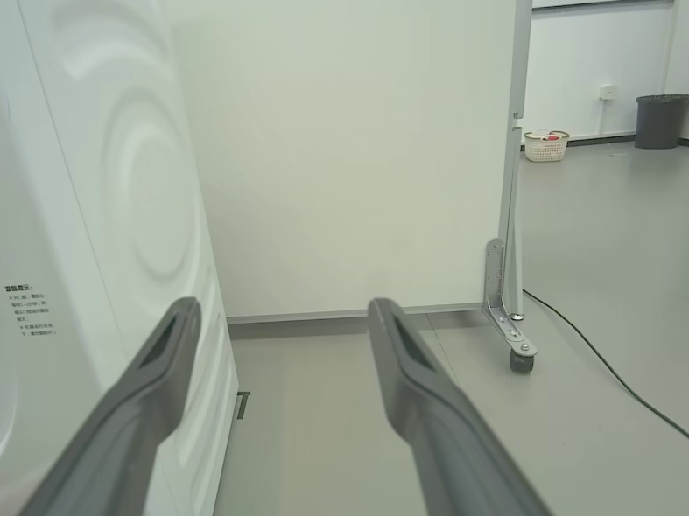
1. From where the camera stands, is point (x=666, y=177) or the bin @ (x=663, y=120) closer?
point (x=666, y=177)
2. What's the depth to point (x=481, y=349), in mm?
1087
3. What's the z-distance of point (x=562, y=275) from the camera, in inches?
57.3
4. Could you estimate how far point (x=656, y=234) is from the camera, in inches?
68.0
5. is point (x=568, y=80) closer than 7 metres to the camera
yes
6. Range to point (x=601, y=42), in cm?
330.0
